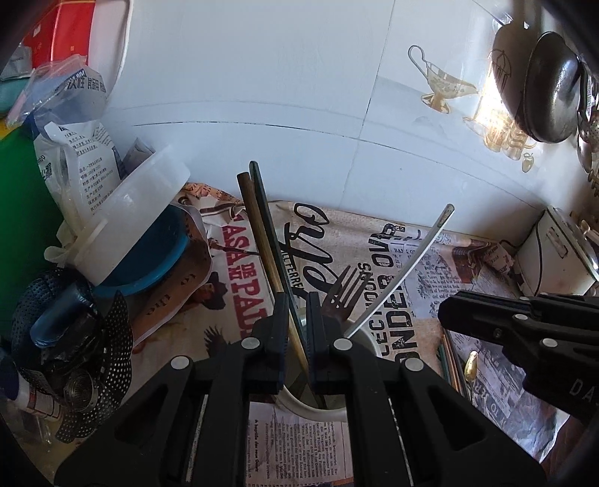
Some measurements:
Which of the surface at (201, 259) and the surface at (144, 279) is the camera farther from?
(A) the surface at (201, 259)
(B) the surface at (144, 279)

A

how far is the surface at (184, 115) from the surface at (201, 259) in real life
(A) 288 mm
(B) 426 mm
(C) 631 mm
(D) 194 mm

D

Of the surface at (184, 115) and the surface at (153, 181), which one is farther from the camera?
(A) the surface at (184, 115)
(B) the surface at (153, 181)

A

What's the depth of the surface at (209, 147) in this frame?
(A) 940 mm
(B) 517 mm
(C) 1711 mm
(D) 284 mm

D

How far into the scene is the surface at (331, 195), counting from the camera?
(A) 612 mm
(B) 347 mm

B

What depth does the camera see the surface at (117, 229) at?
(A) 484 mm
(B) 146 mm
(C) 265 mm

B

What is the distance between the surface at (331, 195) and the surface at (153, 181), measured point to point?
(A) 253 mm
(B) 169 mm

A

